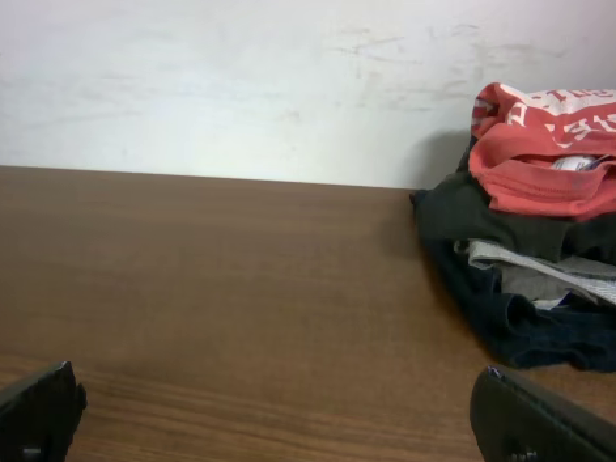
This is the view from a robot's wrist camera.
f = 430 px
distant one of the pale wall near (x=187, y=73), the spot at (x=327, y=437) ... the pale wall near (x=187, y=73)
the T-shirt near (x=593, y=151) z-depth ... 0.351 meters
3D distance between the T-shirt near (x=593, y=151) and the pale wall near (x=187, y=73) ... 0.473 meters
